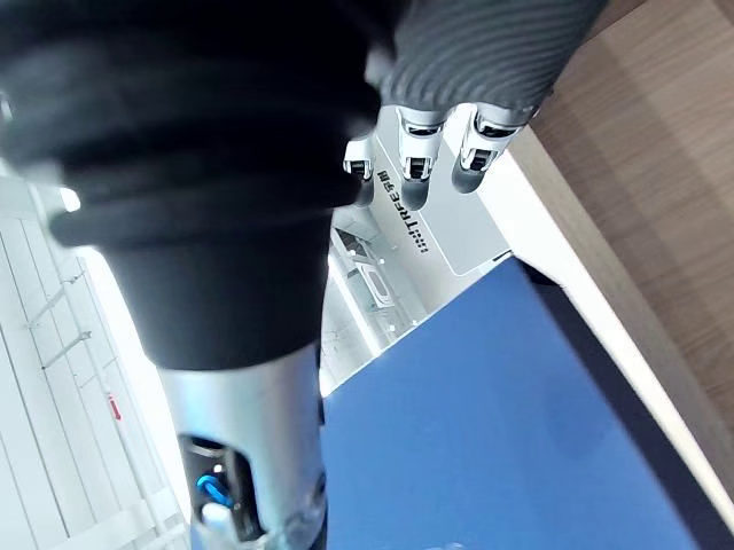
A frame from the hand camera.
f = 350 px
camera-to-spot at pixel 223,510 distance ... 73 millimeters.
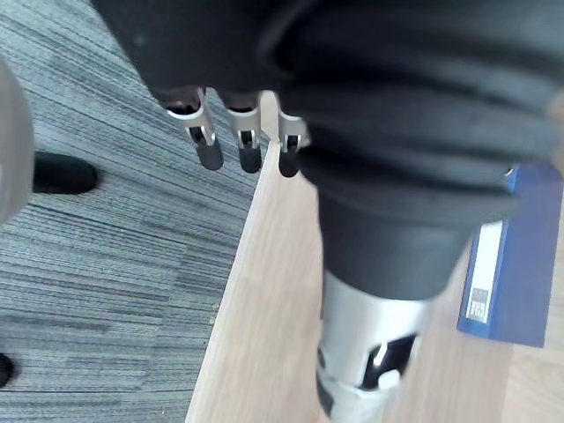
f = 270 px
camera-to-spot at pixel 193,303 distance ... 590 millimeters.
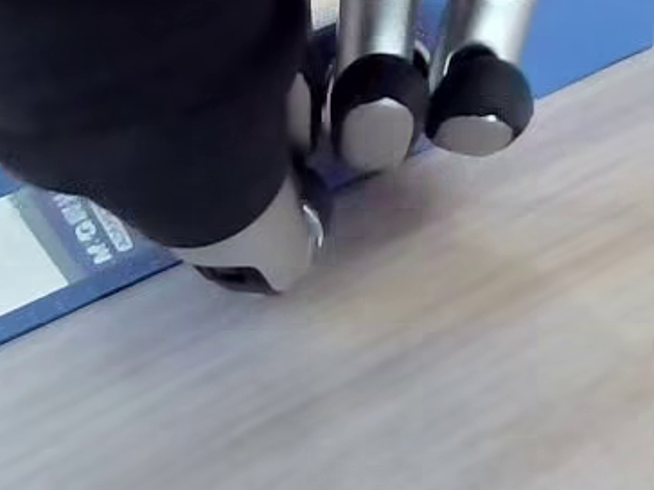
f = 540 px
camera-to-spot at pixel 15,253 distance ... 128 millimeters.
